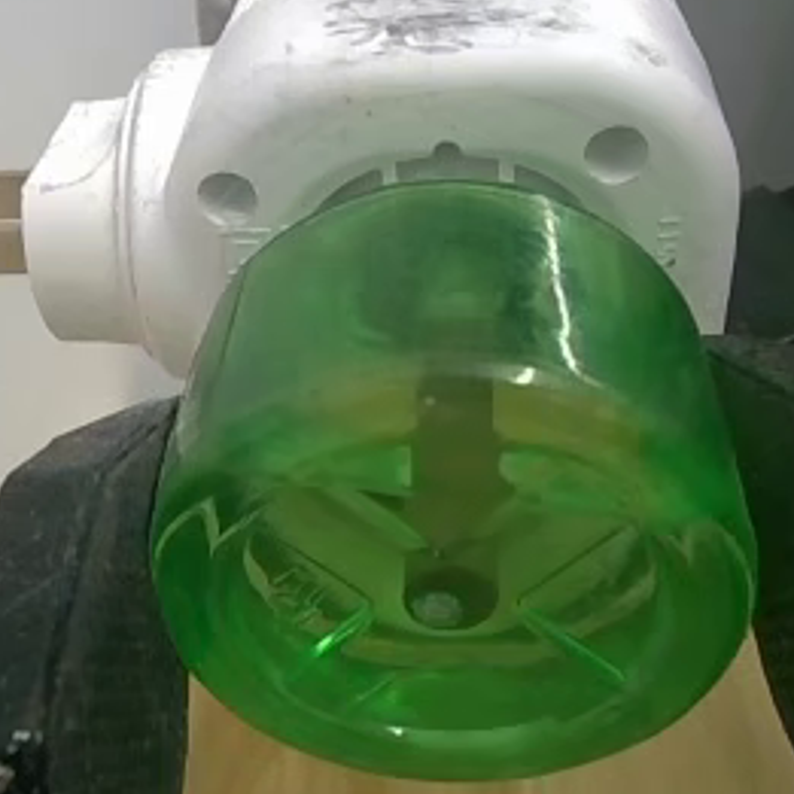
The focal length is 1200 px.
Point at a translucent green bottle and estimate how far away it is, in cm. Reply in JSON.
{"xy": [451, 536], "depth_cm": 8.2}
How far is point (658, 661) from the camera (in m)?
0.085
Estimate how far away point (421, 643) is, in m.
0.088
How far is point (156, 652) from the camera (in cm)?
8.5
